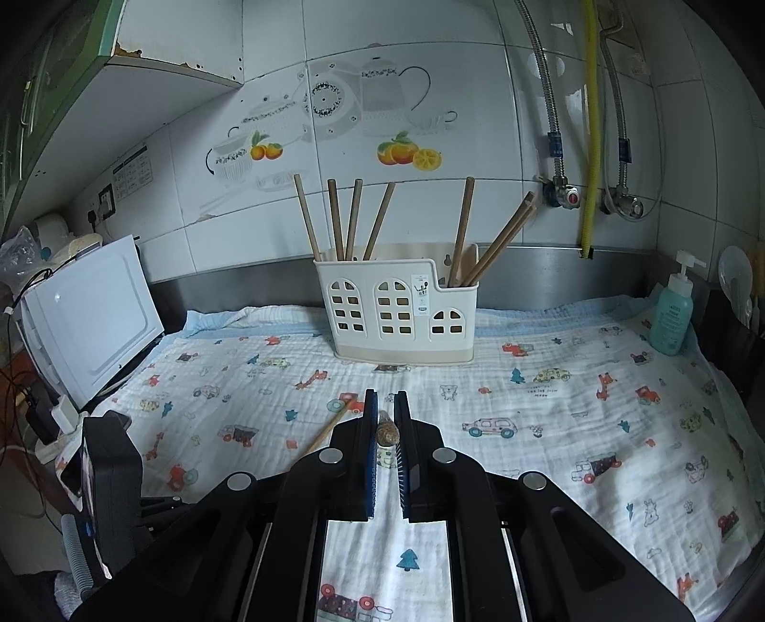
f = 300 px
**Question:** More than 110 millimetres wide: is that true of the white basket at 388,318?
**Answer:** Yes

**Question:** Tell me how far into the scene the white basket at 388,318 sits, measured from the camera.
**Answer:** 357 millimetres

